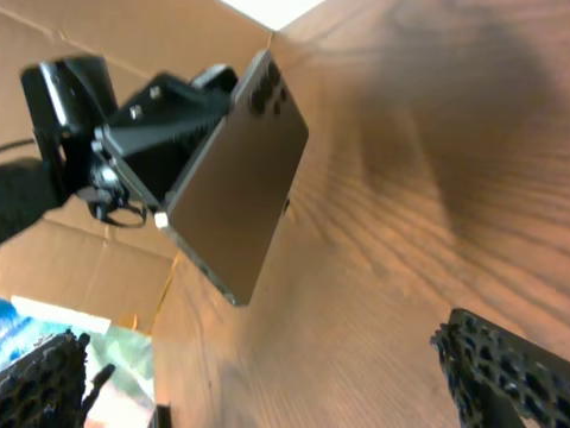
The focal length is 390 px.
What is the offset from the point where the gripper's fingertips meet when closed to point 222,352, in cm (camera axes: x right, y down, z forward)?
(-7.5, 15.2, 41.9)

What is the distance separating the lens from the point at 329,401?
0.30 m

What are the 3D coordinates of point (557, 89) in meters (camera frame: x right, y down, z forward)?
(0.152, -0.070, 0.230)

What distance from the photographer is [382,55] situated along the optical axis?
414 millimetres

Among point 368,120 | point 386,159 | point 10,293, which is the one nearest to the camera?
point 386,159

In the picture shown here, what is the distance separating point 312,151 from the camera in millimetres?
485

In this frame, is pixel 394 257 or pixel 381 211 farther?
pixel 381 211

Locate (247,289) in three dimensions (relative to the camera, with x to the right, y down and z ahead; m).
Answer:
(-0.021, 0.042, 0.213)

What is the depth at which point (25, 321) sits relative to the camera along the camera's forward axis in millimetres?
877

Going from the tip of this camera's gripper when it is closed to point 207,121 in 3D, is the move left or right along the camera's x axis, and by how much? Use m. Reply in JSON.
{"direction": "left", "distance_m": 0.035}

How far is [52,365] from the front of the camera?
0.245 ft

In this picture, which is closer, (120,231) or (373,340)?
(373,340)

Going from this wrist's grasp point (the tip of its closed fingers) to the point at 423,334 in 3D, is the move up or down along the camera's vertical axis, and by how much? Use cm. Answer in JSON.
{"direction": "down", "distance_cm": 4.1}

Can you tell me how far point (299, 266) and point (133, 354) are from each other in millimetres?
769

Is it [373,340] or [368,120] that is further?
[368,120]

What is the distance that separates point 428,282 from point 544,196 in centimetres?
8.3

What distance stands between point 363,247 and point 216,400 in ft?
0.96

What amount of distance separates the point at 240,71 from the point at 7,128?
500 millimetres

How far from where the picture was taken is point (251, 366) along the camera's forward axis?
16.89 inches

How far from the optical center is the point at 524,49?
0.26 m

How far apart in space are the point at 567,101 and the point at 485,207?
6.9 centimetres

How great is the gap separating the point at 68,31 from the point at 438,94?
73.2cm

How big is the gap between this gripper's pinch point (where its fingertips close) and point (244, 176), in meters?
0.14

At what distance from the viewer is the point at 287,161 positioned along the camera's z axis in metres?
0.27

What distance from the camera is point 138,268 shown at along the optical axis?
92.8 cm

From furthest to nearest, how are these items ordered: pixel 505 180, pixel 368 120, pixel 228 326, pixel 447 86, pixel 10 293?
pixel 10 293, pixel 228 326, pixel 368 120, pixel 447 86, pixel 505 180

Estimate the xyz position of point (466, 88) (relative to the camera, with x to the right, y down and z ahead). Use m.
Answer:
(0.131, -0.091, 0.292)
